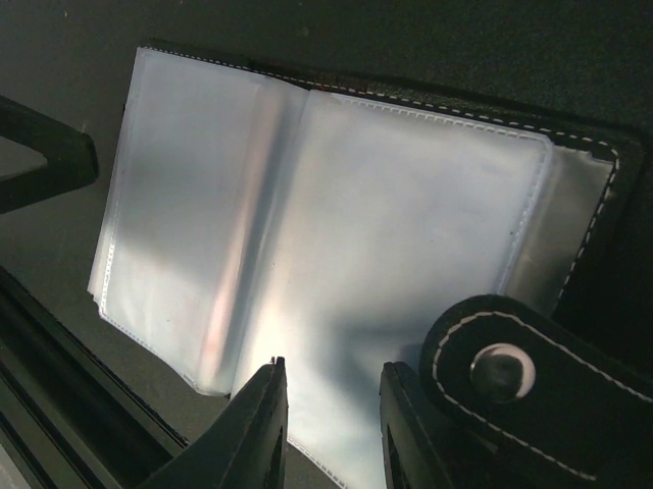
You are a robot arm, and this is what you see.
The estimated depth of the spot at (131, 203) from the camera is 0.14 m.
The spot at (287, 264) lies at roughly 0.11 m from the camera.
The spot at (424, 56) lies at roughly 0.09 m from the camera.
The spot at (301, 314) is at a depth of 0.10 m.
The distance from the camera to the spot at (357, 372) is 0.10 m.
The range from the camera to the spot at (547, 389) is 0.06 m.
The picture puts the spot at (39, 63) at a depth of 0.19 m.
